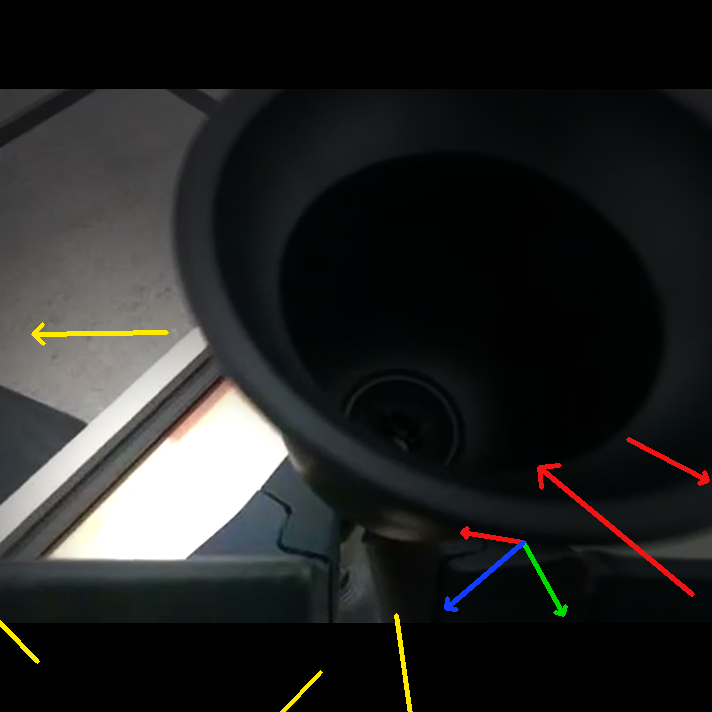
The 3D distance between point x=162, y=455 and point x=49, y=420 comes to 70.2 cm.
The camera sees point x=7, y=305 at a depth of 143.8 cm.
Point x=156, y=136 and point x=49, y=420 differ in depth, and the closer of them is point x=49, y=420.
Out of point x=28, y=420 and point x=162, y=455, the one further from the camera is point x=28, y=420.
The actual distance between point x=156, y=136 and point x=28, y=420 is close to 125.5 cm.
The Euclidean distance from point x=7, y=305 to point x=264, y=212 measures 166.8 cm.
